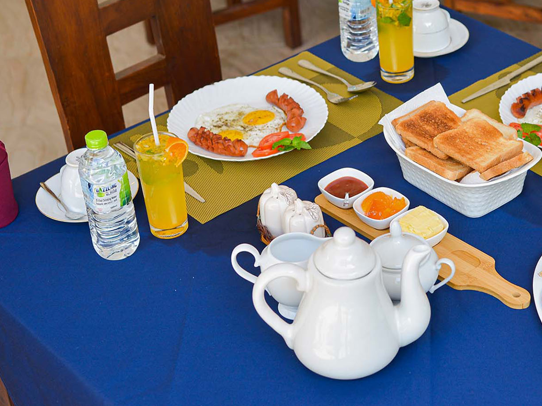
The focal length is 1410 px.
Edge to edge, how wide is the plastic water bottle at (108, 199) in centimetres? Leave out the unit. 6
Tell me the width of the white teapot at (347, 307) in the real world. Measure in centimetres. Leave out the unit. 21
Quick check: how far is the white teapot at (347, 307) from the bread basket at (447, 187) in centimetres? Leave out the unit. 37
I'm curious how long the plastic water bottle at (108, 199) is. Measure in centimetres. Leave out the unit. 18
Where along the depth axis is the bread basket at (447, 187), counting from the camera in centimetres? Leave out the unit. 198
